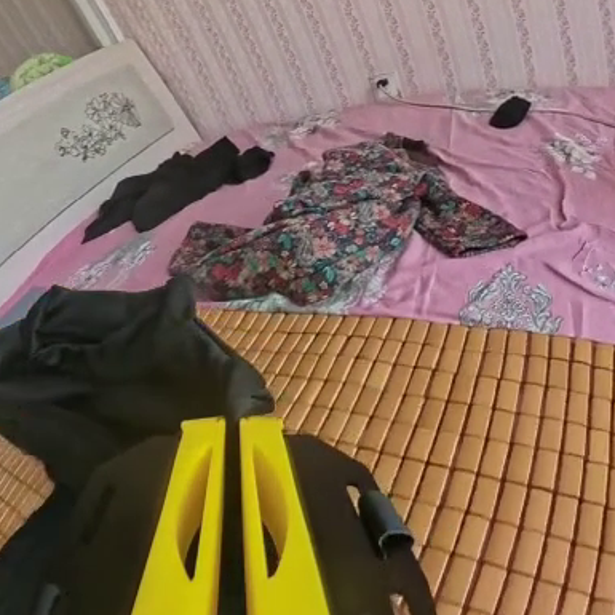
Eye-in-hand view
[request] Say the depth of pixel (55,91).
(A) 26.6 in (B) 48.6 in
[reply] (B) 48.6 in
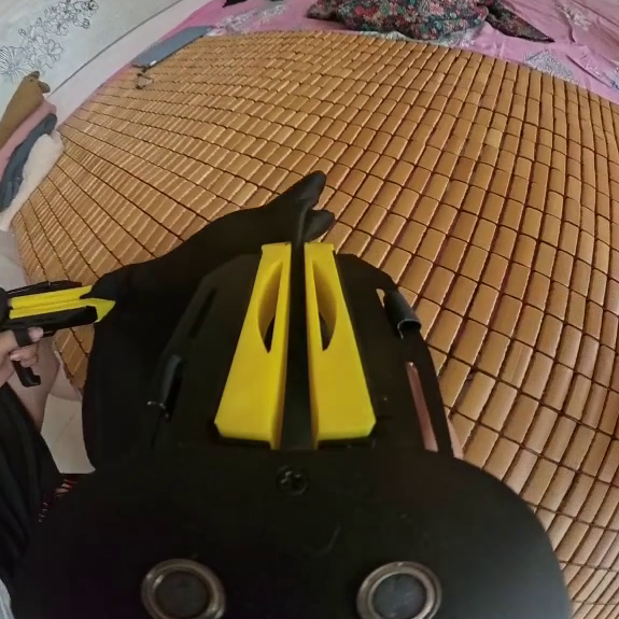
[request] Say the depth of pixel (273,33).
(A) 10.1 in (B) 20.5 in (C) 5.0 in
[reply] (B) 20.5 in
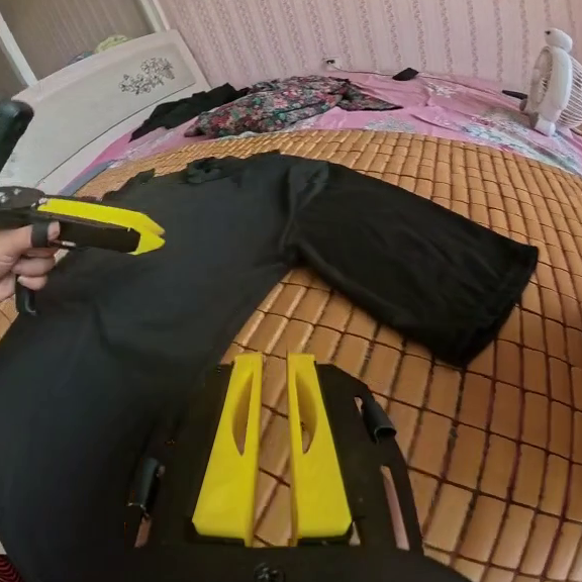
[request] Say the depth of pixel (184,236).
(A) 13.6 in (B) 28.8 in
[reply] (A) 13.6 in
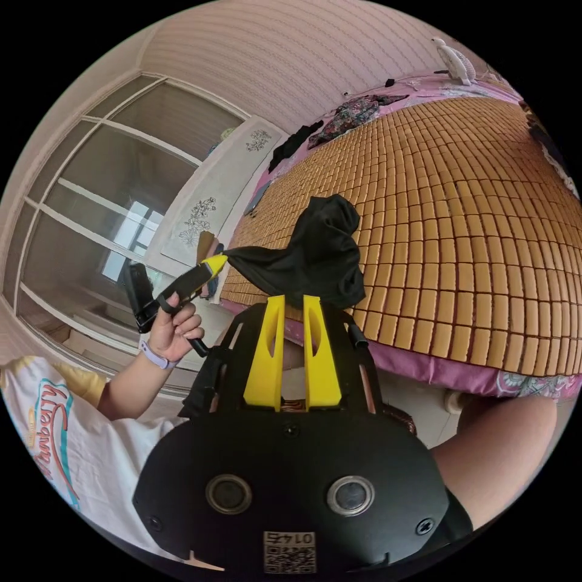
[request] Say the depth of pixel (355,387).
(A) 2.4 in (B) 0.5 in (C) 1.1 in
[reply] (A) 2.4 in
